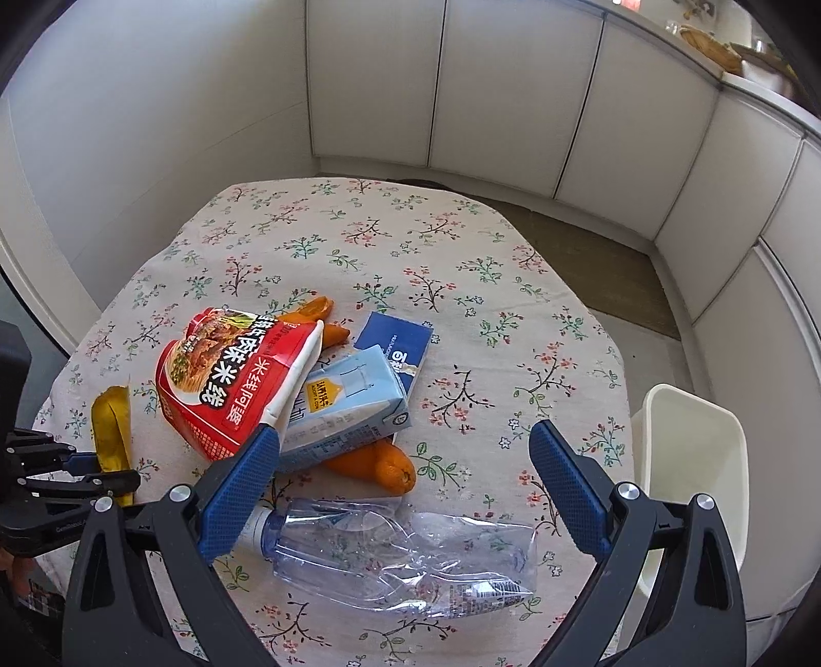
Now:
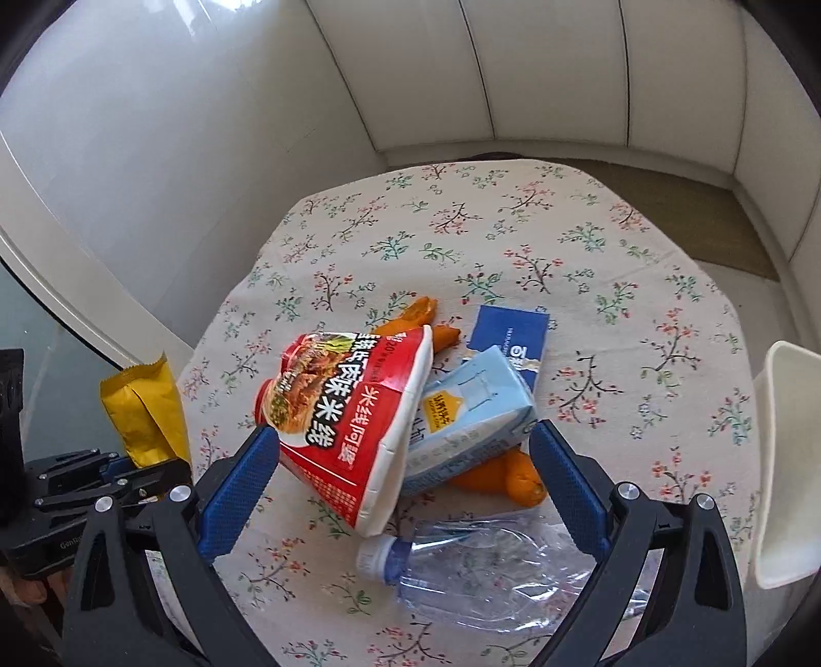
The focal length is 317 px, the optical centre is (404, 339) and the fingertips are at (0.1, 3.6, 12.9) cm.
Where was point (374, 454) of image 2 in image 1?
[258, 418]
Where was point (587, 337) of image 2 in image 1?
[467, 354]
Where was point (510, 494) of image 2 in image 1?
[379, 480]
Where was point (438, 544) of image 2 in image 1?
[311, 519]
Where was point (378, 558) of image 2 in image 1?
[255, 528]
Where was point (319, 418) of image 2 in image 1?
[214, 380]
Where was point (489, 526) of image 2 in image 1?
[359, 508]
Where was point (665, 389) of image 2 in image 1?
[537, 409]
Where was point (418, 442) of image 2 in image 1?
[298, 420]
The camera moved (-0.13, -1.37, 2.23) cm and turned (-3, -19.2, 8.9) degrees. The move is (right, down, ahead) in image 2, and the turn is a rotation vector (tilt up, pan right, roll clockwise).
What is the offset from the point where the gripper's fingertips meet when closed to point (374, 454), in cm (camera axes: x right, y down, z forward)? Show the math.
Match in image 1: (258, 418)
Lens distortion: large, but it mostly cancels out here
Corrected for the turn = (258, 418) rotated by (3, 19.2, -8.9) degrees = (385, 407)
Shift in y = 407 - 454 = -47 px
Pixels from centre = 407 - 339 = 68 px
Depth = (focal length * move down - pixels from centre * move ahead) / shift = (317 * (-1.37) - 68 * 2.23) / (-47) = (-434.29 - 151.64) / (-47) = -585.93 / (-47) = 12.5 cm
Right of the camera ~ -1.2 cm
Down from the camera ~ 4.8 cm
From the fingertips = (right, down, depth) - fingertips = (-1.2, 4.8, 12.5) - (0.1, 3.6, 12.9) = (-1.3, 1.2, -0.4) cm
Between the fingers? yes
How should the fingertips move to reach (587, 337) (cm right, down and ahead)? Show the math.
Match in image 1: (467, 354)
Lens distortion: large, but it mostly cancels out here
Corrected for the turn = (467, 354) rotated by (3, 19.2, -8.9) degrees = (590, 318)
Shift in y = 318 - 337 = -19 px
Pixels from centre = 318 - 339 = -21 px
Depth = (focal length * move down - pixels from centre * move ahead) / shift = (317 * (-1.37) - (-21) * 2.23) / (-19) = (-434.29 - (-46.83)) / (-19) = -387.46 / (-19) = 20.4 cm
Right of the camera ~ 13.4 cm
Down from the camera ~ -0.2 cm
From the fingertips = (right, down, depth) - fingertips = (13.4, -0.2, 20.4) - (0.1, 3.6, 12.9) = (13.3, -3.8, 7.5) cm
Between the fingers? no
